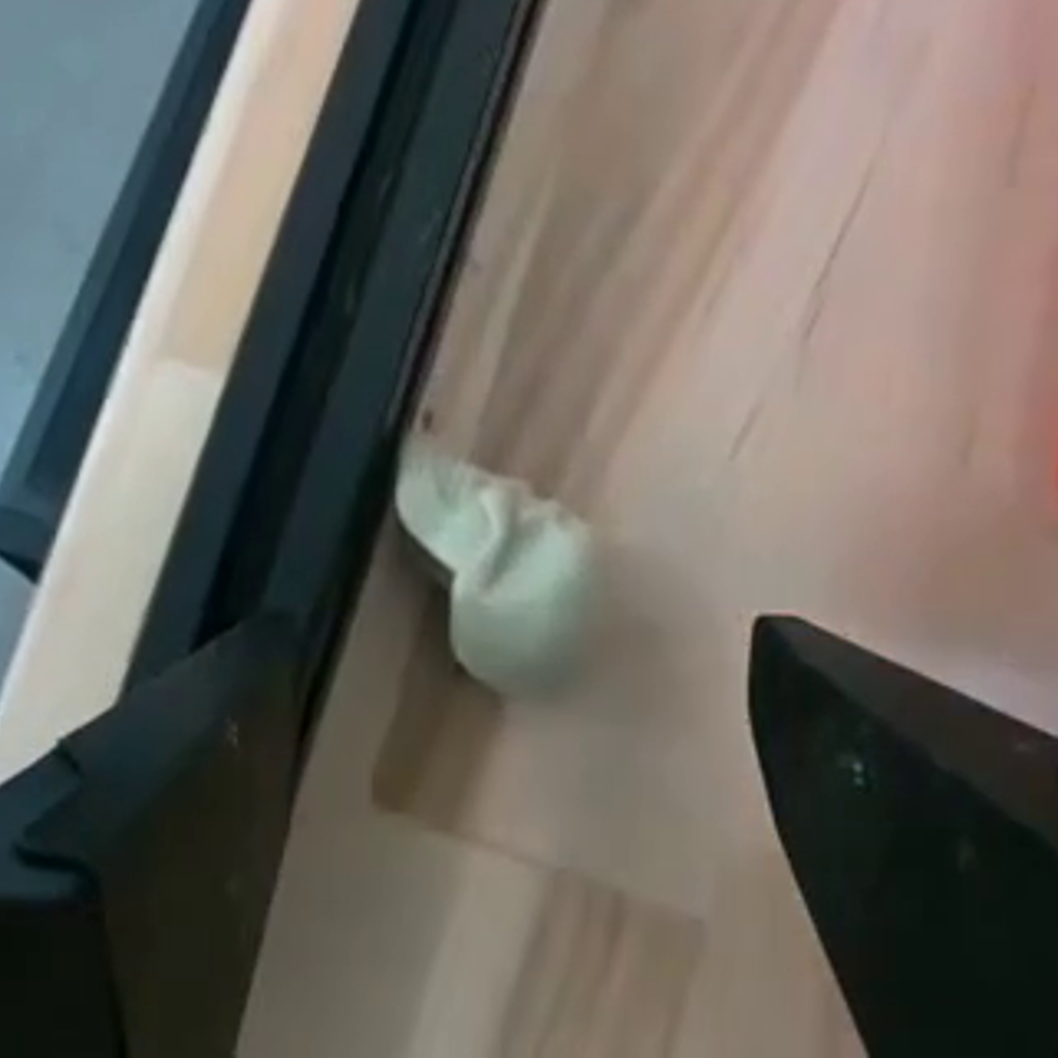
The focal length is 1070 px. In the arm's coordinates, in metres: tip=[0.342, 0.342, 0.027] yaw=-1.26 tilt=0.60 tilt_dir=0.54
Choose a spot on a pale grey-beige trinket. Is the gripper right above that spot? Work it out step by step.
Pale grey-beige trinket: at (499, 571)
Spot straight below the gripper: (541, 670)
Error right in the image ≈ -0.005 m
Error up in the image ≈ 0.012 m
Image right, in the arm's axes = (cos(yaw), sin(yaw)) = (cos(-1.26), sin(-1.26)) = (0.306, -0.952)
Image up, in the arm's axes = (-sin(yaw), cos(yaw)) = (0.952, 0.306)
Move = error right · image right + error up · image up = -0.005 · (0.306, -0.952) + 0.012 · (0.952, 0.306) = (0.010, 0.008) m
Target = tip + move = (0.342, 0.342) + (0.010, 0.008) = (0.352, 0.350) m
Length of the move = √(0.010² + 0.008²) = 0.013 m
Lined up (within 0.02 m)? 0.013 < 0.02, so yes
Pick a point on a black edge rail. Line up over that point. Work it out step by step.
Black edge rail: at (407, 265)
Spot straight below the gripper: (541, 670)
Error right in the image ≈ -0.014 m
Error up in the image ≈ 0.048 m
Image right, in the arm's axes = (cos(yaw), sin(yaw)) = (cos(-1.26), sin(-1.26)) = (0.306, -0.952)
Image up, in the arm's axes = (-sin(yaw), cos(yaw)) = (0.952, 0.306)
Move = error right · image right + error up · image up = -0.014 · (0.306, -0.952) + 0.048 · (0.952, 0.306) = (0.041, 0.028) m
Target = tip + move = (0.342, 0.342) + (0.041, 0.028) = (0.383, 0.370) m
Length of the move = √(0.041² + 0.028²) = 0.050 m
Already lined up (within 0.02 m)? 0.050 ≥ 0.02, so no
